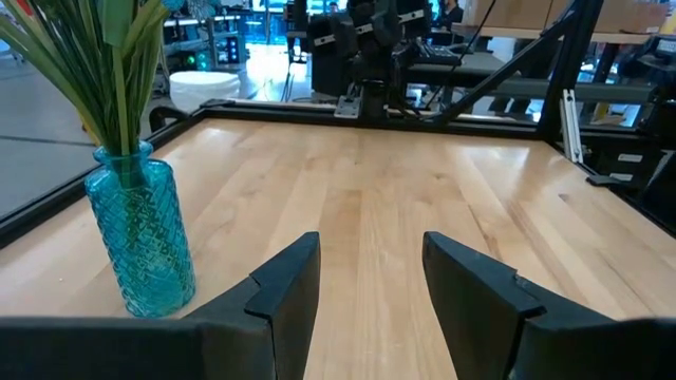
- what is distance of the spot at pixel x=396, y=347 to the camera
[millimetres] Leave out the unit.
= 264
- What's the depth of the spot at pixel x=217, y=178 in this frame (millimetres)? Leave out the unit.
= 498
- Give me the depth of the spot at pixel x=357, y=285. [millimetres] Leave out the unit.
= 321
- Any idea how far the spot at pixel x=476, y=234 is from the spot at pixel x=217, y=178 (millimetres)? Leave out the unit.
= 361
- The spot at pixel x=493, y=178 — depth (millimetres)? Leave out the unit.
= 540
